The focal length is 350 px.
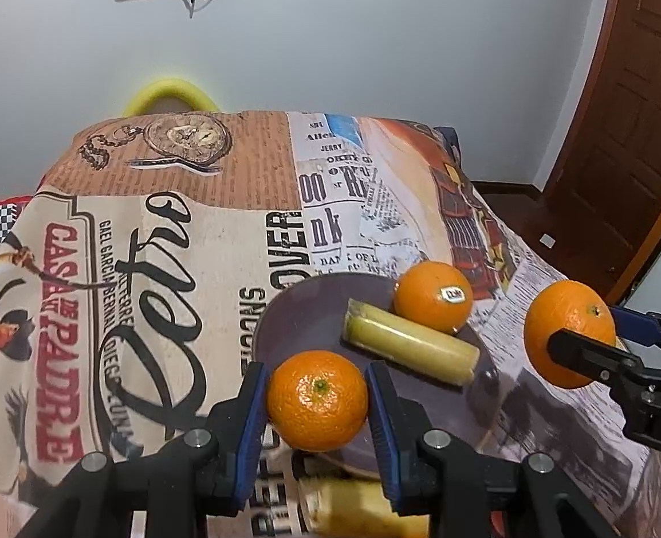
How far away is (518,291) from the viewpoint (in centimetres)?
35.9

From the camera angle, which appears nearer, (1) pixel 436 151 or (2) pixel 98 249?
(2) pixel 98 249

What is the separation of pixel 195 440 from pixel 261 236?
30.9 cm

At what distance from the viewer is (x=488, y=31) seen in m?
1.203

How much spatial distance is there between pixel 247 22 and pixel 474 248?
106.4 cm

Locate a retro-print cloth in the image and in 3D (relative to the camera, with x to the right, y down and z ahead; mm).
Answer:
[147, 257], at (-166, -12, 291)

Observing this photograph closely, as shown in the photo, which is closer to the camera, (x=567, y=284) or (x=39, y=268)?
(x=567, y=284)

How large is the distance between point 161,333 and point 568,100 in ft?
7.584

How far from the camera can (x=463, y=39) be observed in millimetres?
1212

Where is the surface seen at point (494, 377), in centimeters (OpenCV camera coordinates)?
(13.4, 8.7, 25.4)

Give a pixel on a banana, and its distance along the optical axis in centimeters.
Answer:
(359, 509), 15.7 centimeters

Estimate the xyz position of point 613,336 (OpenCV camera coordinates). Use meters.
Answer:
(0.159, 0.036, 0.147)

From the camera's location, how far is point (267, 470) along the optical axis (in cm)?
19.0

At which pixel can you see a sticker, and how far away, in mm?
[454,295], 265 mm

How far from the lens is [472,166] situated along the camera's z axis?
1748 mm

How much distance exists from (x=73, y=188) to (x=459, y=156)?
1421 millimetres

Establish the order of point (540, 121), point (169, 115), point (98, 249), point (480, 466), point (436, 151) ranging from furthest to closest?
point (540, 121)
point (436, 151)
point (169, 115)
point (98, 249)
point (480, 466)

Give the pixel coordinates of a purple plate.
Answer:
(307,308)

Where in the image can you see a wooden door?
[651,102]

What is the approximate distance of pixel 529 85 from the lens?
4.828 feet

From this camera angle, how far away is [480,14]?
3.721 ft

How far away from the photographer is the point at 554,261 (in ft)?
5.011
